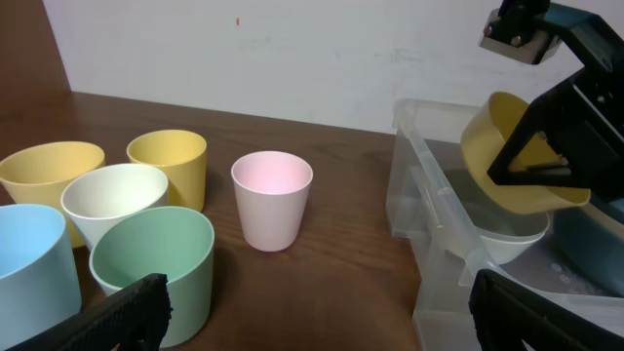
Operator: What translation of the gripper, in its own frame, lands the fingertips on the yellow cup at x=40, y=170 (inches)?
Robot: You'd move 10.4 in left, 2.2 in down and 8.0 in forward.
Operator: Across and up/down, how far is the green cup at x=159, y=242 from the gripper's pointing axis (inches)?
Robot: The in-plane displacement from the gripper axis to the green cup at x=159, y=242 amounts to 4.9 in left and 3.4 in down.
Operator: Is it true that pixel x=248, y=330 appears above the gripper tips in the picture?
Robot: No.
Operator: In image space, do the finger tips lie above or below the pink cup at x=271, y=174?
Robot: In the image, the finger tips are below the pink cup at x=271, y=174.
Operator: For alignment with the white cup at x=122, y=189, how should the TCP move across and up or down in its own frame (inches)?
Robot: To center the white cup at x=122, y=189 on the tool axis, the gripper moves 7.0 in left and 2.6 in down.
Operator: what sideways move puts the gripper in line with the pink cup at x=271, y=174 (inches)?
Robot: Close to 1.8 in left.
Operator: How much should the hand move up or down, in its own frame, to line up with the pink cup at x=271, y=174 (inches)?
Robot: The up/down offset of the pink cup at x=271, y=174 from the tool axis, in the gripper's own frame, is 3.0 in down.
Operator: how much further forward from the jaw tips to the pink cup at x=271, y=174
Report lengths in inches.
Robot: Roughly 9.3 in.
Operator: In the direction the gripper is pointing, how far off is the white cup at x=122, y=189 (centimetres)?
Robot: 18.5 cm more.
